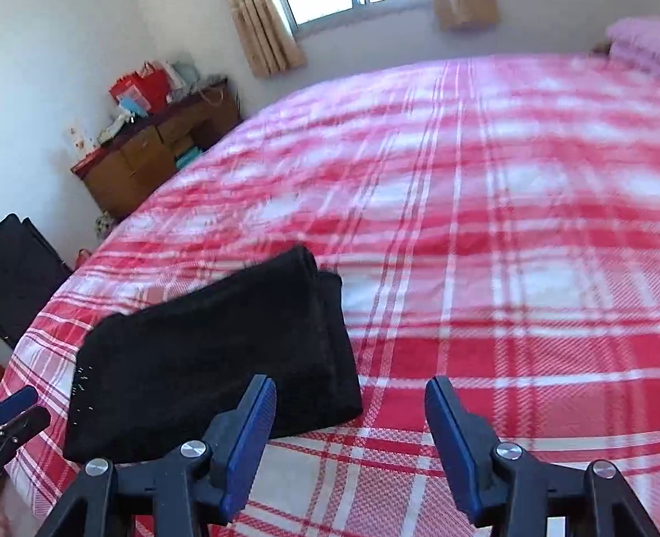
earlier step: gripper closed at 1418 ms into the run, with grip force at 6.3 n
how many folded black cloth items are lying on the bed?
just one

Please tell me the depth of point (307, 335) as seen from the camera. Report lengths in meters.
approx. 0.221 metres

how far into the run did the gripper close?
1418 ms

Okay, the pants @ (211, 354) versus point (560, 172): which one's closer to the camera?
the pants @ (211, 354)

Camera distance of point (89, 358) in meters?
approx. 0.284 metres

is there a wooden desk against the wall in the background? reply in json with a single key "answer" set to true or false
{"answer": true}

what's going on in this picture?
a folded black piece of fabric sits on a bed with a red and white plaid cover, with dark gripper fingers in front and a cluttered desk and a window behind.

